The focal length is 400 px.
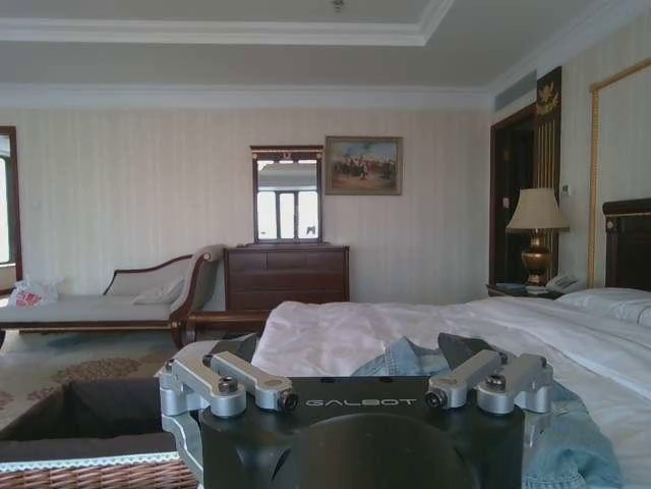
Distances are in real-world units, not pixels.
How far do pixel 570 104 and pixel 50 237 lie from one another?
483.6cm

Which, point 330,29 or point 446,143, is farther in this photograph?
point 446,143

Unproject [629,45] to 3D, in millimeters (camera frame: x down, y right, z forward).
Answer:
(-1244, 1835, 2421)

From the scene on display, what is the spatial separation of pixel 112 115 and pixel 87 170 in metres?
0.61

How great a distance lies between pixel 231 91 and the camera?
159.98 inches

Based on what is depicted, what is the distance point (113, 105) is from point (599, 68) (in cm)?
421.3

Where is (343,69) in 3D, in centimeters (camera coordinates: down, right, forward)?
(-165.8, 14.9, 367.5)

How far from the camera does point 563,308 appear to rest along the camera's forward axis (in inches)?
70.88

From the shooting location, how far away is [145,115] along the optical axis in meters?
4.04

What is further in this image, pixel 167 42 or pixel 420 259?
pixel 420 259

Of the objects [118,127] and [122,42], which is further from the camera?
[118,127]

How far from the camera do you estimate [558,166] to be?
3.08 metres

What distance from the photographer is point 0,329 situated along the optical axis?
3.34 m

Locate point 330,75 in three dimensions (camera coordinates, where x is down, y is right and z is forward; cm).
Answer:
(-165.8, 2.8, 380.6)

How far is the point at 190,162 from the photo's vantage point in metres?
4.09

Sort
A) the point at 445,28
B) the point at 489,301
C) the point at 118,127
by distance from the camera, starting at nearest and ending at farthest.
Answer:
the point at 489,301, the point at 445,28, the point at 118,127

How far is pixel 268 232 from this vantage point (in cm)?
415.3

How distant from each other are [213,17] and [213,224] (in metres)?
1.91

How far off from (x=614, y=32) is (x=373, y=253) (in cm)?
260.0

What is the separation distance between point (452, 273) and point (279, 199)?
2.00m

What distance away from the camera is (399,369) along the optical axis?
29.90 inches

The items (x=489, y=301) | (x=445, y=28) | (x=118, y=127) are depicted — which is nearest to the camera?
(x=489, y=301)

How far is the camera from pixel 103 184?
4.05 m
